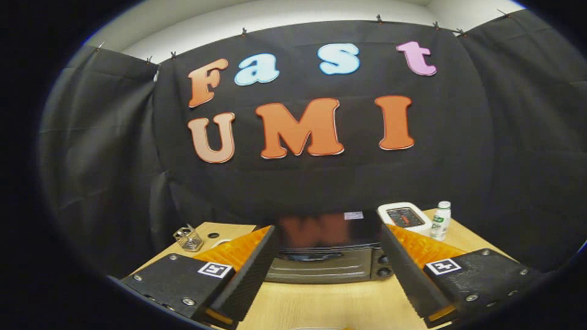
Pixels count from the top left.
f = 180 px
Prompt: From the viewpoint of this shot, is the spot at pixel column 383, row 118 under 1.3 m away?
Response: Yes

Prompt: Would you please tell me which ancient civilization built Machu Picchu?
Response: Machu Picchu was built by the Inca civilization.

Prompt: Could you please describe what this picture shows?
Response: A fisheye view shows two gripper jaws over a wooden table with an oven-like appliance and a few small items, in front of a black curtain with colorful letters spelling "Fast UMI".

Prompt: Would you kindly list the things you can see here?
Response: Letters, black curtain, table, gripper jaws, oven-like appliance, white bottle, white container, clear glass-like item

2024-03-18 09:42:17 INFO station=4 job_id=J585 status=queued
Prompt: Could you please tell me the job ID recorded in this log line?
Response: J585

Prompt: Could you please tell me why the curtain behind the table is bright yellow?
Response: The curtain is actually black, not yellow.

